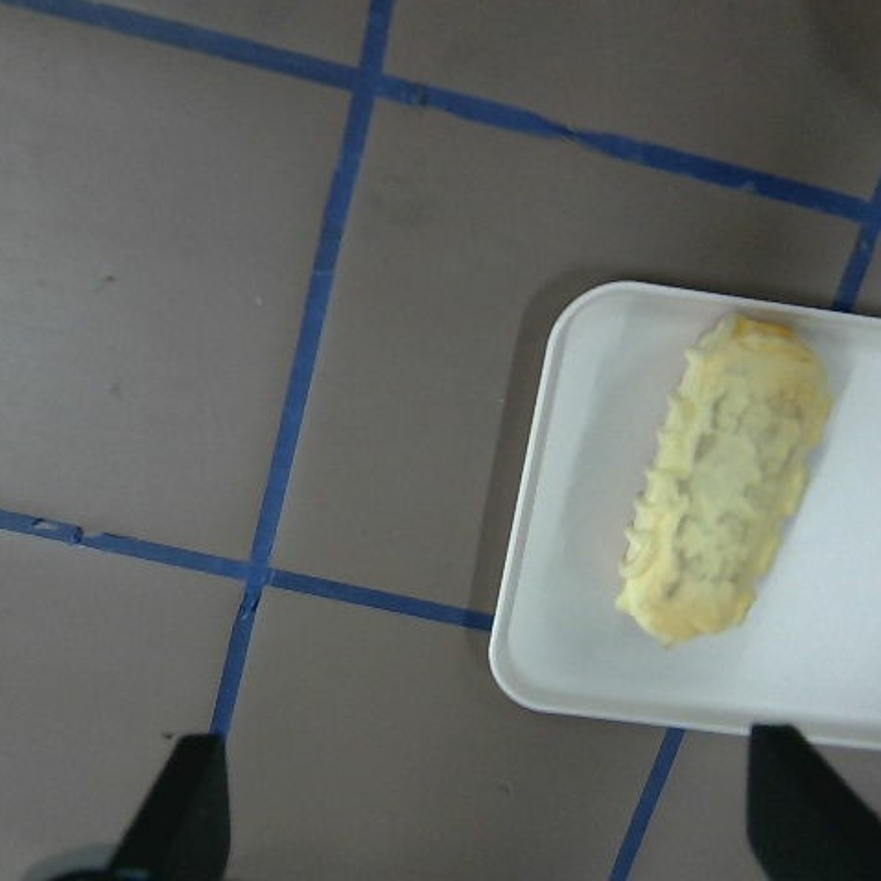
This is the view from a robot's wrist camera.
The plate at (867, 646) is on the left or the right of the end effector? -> right
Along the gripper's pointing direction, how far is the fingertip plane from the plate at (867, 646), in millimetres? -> 279 mm
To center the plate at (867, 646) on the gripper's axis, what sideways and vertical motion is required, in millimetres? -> 221 mm to the right / 82 mm down
